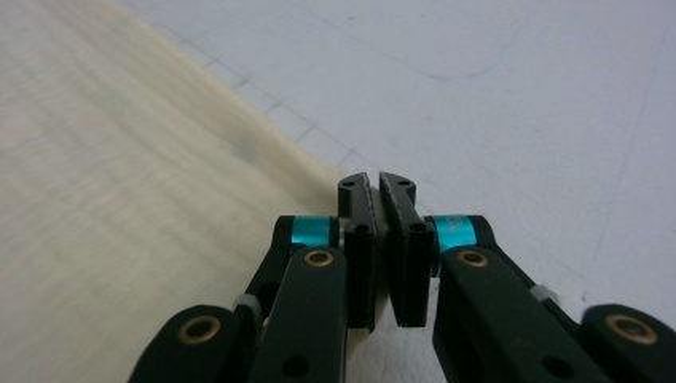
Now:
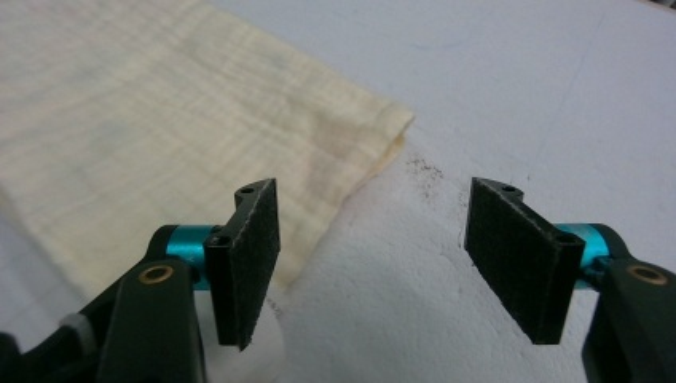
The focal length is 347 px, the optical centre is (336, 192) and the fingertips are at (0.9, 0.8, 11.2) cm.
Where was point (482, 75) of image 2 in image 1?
[516, 121]
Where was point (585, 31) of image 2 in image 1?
[648, 51]
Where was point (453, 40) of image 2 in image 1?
[479, 66]
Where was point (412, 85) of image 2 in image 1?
[424, 138]
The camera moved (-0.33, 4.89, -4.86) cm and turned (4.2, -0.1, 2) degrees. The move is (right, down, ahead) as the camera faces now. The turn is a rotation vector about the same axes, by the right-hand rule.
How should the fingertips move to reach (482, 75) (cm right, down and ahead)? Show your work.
Match in image 1: (516, 121)
Lens distortion: small
With the camera's turn undone = (516, 121) rotated by (-4.2, 0.1, -2) degrees = (512, 141)
Shift in y = 141 − 75 = 66 px
Pixels from centre = 141 − 192 = -51 px
Depth = (focal length × move down − pixels from centre × move ahead) / shift = (347 × 4.89 − (-51) × (-4.86)) / 66 = (1696.83 − 247.86) / 66 = 1448.97 / 66 = 22.0 cm
Right of the camera = (x − centre x) × depth / focal length = (482 − 336) × 22.0 / 347 = 9.3 cm
Down from the camera = (y − centre y) × depth / focal length = (75 − 192) × 22.0 / 347 = -7.4 cm
Offset = (right, down, depth) − fingertips = (9.3, -7.4, 22.0) − (0.9, 0.8, 11.2) = (8.4, -8.2, 10.8) cm
Would closing now pinch that exact spot? no
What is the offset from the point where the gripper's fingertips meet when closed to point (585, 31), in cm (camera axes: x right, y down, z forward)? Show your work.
Match in image 1: (648, 51)
Lens distortion: small
With the camera's turn undone = (648, 51) rotated by (-4.2, 0.1, -2) degrees = (636, 69)
Shift in x = 636 − 585 = 51 px
Pixels from centre = 636 − 336 = 300 px
Depth = (focal length × move right − pixels from centre × move ahead) / shift = (347 × (-0.33) − 300 × (-4.86)) / 51 = (-114.51 − (-1458)) / 51 = 1343.49 / 51 = 26.3 cm
Right of the camera ≈ 19.1 cm
Down from the camera ≈ -12.3 cm
Offset = (right, down, depth) − fingertips = (19.1, -12.3, 26.3) − (0.9, 0.8, 11.2) = (18.2, -13.1, 15.1) cm
Would closing now pinch that exact spot? no
